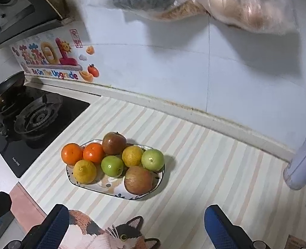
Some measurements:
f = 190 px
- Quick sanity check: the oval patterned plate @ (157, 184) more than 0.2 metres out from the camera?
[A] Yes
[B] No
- A
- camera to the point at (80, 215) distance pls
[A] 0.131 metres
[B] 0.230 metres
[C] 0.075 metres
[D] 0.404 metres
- D
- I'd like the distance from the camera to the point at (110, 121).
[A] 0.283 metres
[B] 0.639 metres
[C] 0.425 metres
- B
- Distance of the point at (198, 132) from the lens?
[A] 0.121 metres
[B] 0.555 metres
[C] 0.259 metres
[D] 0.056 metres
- B
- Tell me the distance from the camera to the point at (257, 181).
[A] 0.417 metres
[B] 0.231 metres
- A
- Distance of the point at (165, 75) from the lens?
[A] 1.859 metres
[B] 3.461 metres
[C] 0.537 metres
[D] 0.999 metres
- C
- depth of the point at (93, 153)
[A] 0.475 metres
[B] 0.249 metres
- A
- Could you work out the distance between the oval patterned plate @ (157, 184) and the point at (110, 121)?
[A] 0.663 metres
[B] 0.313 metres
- B
